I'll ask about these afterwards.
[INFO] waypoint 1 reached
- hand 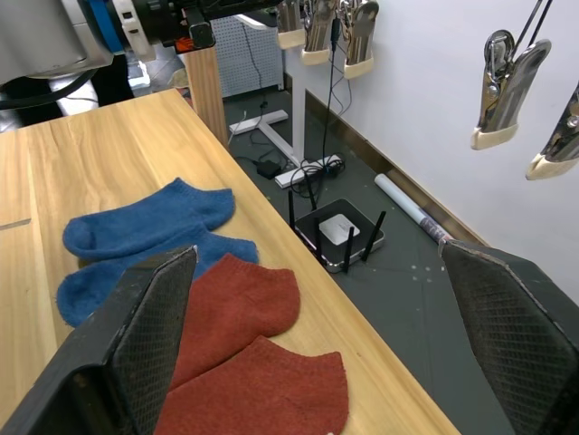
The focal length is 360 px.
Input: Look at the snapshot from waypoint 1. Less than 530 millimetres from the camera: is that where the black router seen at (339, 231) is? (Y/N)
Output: N.
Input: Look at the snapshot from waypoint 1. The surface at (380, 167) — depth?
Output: Roughly 1437 millimetres.
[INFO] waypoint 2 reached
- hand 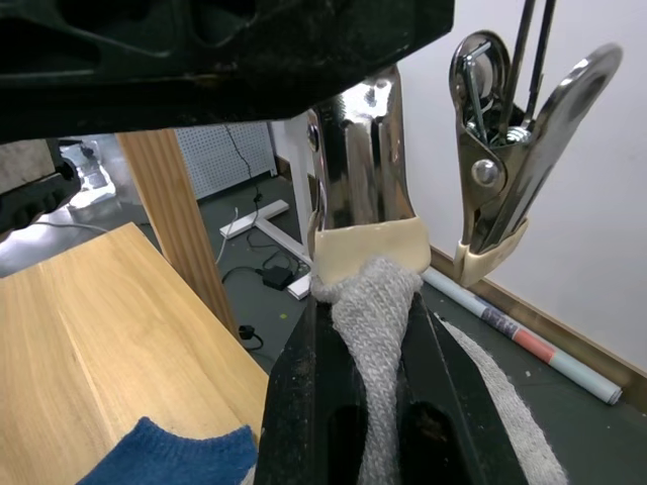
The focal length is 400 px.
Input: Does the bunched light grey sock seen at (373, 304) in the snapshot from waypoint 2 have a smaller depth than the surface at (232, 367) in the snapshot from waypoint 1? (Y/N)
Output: Y.
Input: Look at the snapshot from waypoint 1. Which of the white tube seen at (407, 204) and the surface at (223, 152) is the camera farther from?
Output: The white tube seen at (407, 204).
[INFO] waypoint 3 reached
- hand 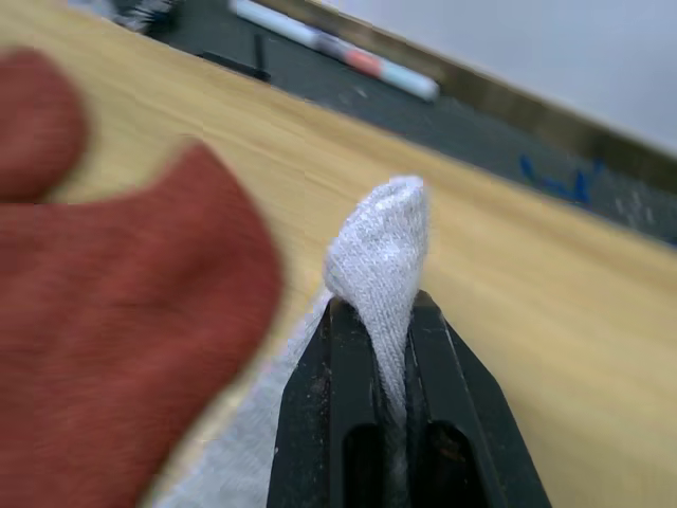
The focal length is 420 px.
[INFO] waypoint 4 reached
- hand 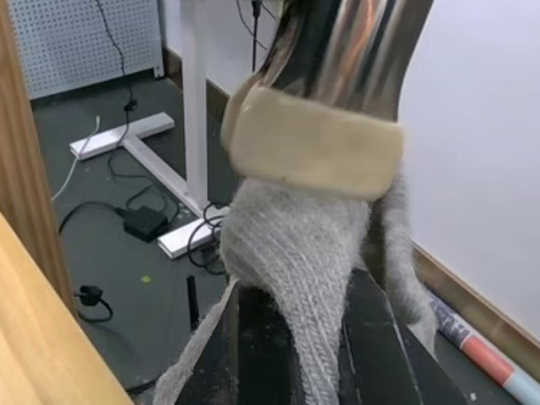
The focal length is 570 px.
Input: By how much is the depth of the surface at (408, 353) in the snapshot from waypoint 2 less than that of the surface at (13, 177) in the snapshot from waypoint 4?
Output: 340 millimetres.
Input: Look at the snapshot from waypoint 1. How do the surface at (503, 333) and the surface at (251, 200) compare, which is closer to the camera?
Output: The surface at (503, 333).
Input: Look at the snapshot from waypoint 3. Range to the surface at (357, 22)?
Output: Roughly 935 millimetres.
